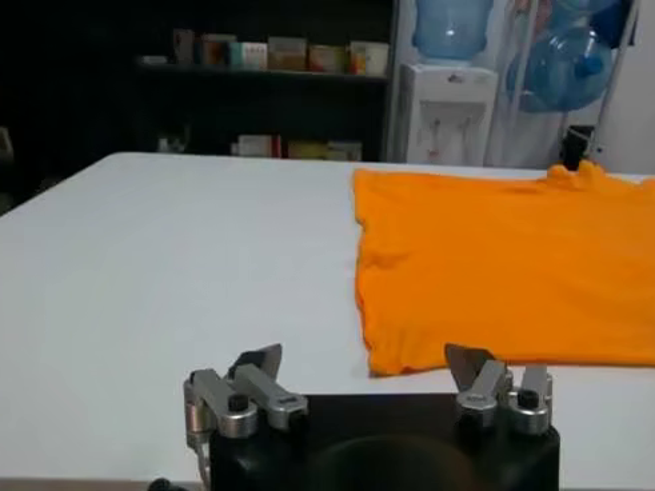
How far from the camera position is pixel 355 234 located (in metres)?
0.508

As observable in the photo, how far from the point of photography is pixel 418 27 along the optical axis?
5.105 ft

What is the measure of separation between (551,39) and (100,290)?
168.4 centimetres

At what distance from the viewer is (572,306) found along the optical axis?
377 millimetres

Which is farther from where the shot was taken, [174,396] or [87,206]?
[87,206]

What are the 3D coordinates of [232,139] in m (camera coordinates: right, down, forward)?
(-0.412, -0.463, 1.951)

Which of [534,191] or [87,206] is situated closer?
[87,206]

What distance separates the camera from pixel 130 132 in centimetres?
173.3

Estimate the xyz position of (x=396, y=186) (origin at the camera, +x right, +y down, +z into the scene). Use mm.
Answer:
(103, -87, 647)

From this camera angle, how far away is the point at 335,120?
190.7cm

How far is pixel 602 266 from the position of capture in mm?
446

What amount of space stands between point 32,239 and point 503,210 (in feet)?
1.838

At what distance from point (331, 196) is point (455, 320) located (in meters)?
0.305

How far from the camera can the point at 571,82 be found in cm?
143.9

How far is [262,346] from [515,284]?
0.243 metres

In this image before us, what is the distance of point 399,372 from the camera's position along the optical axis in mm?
305

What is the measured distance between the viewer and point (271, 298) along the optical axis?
0.391 metres

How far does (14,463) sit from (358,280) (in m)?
0.271

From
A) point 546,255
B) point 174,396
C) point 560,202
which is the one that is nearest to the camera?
point 174,396

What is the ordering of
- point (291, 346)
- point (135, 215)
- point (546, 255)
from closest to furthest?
point (291, 346) → point (546, 255) → point (135, 215)

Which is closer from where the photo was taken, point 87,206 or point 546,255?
point 546,255

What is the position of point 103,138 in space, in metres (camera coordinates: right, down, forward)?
(-0.976, -0.467, 1.958)

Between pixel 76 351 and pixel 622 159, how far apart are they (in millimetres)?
2304
